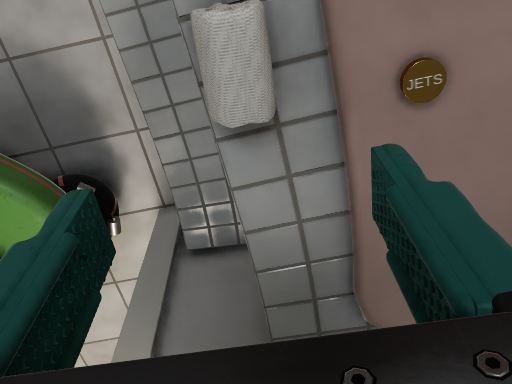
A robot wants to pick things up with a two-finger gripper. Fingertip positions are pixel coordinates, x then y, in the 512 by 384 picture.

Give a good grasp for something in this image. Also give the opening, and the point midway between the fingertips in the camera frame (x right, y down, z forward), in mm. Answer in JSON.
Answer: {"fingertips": [[397, 108], [446, 48]], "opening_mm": 58, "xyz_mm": [134, -92, 353]}

